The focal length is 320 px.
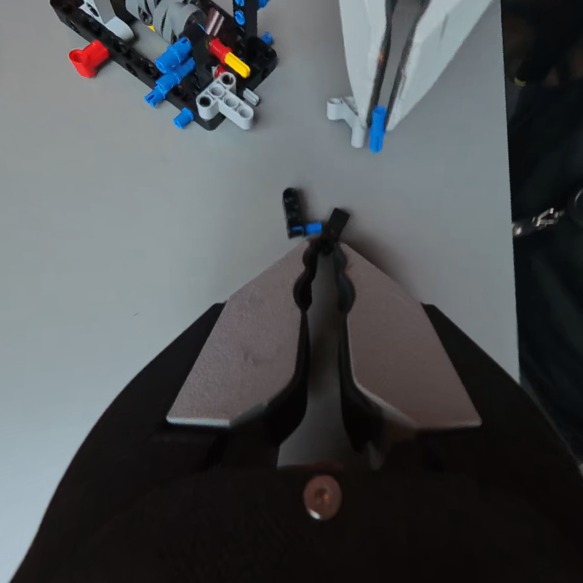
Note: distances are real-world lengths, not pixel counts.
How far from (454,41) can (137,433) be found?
0.132 metres

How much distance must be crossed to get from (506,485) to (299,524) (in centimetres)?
3.6

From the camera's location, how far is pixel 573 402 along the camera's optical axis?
23.9 centimetres

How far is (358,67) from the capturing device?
0.320 feet

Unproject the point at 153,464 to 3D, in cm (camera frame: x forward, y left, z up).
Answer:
(6.3, 2.4, -3.1)

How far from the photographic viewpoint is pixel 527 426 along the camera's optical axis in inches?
2.37

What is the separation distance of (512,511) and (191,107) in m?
0.178

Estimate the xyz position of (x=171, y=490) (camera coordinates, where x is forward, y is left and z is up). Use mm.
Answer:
(55, 18, -31)

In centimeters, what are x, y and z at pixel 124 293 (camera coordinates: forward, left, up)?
(14.4, 6.8, 0.0)

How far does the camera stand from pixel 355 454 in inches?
5.51

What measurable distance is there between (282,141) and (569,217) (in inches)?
7.92

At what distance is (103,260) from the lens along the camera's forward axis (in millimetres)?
145

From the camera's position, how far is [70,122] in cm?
15.3

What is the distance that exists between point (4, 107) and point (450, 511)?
8.46 inches

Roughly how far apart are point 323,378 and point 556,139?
0.830 ft

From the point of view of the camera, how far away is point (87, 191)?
149mm

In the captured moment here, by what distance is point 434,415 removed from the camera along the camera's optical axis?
0.064 metres

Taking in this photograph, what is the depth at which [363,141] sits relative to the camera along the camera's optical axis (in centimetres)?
15.8
